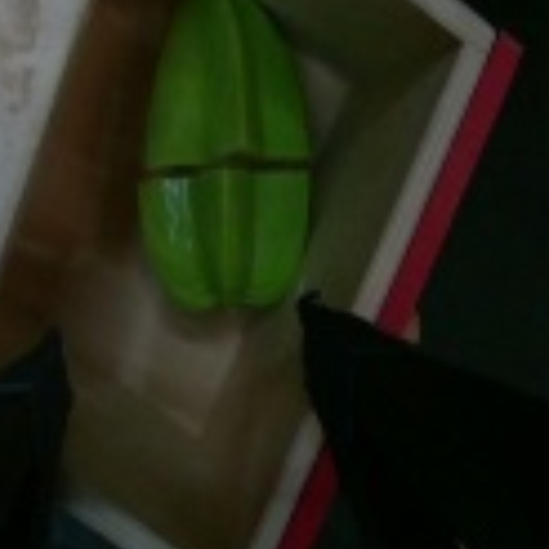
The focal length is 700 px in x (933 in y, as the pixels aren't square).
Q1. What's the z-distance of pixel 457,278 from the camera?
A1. ~9.3 inches

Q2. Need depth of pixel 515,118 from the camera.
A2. ~9.2 inches

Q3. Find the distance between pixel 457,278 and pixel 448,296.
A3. ~0.2 inches

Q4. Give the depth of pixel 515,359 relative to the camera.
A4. ~9.5 inches

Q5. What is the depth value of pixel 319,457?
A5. ~5.5 inches

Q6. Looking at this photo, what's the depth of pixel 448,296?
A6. ~9.3 inches

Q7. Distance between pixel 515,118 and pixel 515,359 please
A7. ~2.3 inches

